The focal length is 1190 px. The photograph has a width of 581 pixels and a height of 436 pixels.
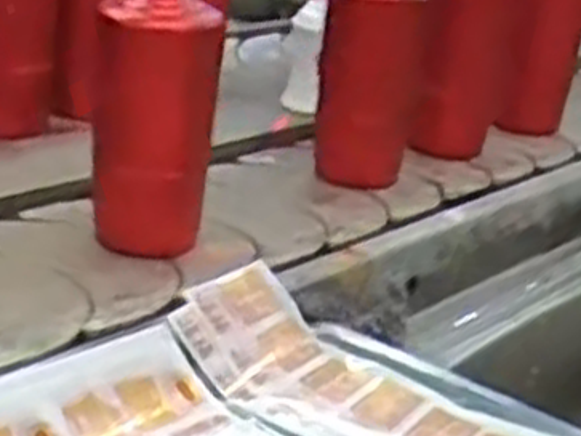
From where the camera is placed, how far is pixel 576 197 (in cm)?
105.0

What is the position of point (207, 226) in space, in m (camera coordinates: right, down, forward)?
(-0.060, 0.006, 0.862)

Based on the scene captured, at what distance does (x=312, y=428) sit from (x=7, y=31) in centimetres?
47.0

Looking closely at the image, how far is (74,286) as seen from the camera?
2.469ft

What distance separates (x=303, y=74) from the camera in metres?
1.069

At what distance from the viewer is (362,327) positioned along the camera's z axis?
0.749 metres

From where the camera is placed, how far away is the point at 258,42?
1.308m

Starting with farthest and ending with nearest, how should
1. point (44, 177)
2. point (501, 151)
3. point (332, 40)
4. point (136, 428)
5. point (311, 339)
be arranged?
point (501, 151), point (332, 40), point (44, 177), point (311, 339), point (136, 428)

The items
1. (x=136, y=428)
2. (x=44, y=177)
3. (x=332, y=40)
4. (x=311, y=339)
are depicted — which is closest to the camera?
(x=136, y=428)

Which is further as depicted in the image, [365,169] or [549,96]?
[549,96]

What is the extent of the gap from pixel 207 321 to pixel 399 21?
379 millimetres

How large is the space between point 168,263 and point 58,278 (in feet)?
0.267

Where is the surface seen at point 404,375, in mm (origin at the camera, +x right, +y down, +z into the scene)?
(68, 94, 709)

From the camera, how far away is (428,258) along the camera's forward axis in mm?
877

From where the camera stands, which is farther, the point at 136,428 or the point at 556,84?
the point at 556,84

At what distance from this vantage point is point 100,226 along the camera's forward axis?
81.9 centimetres

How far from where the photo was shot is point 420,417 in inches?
26.45

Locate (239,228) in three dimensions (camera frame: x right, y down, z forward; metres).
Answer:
(-0.037, 0.008, 0.862)

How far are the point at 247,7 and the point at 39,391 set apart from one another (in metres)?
1.054

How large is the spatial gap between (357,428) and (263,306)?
0.344ft

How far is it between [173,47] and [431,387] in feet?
0.893

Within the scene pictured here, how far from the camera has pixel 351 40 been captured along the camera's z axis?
96.3cm
